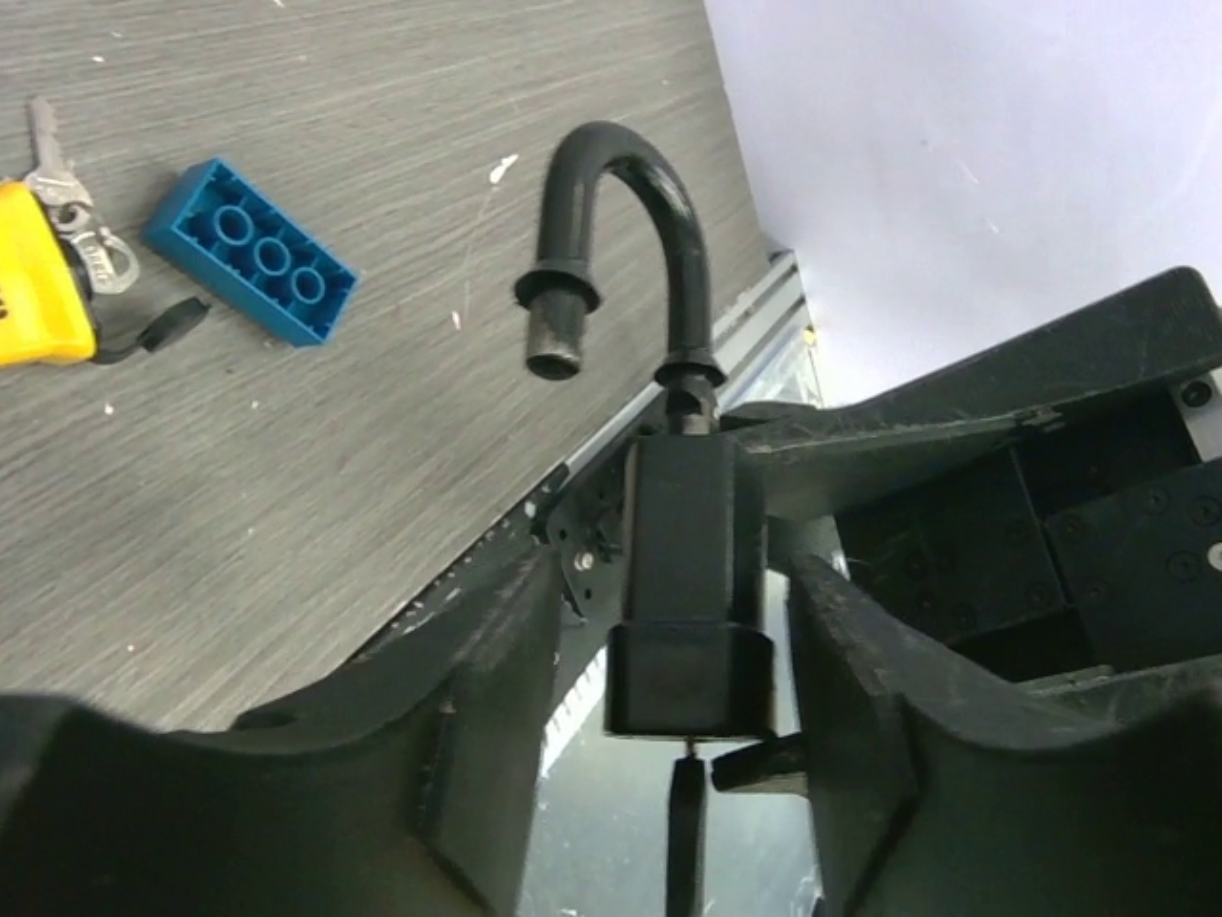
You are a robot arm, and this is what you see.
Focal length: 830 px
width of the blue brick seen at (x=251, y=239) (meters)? 0.037 m
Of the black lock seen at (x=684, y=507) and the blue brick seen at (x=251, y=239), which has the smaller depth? The black lock
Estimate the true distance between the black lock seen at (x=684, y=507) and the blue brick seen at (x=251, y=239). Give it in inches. 9.4 in
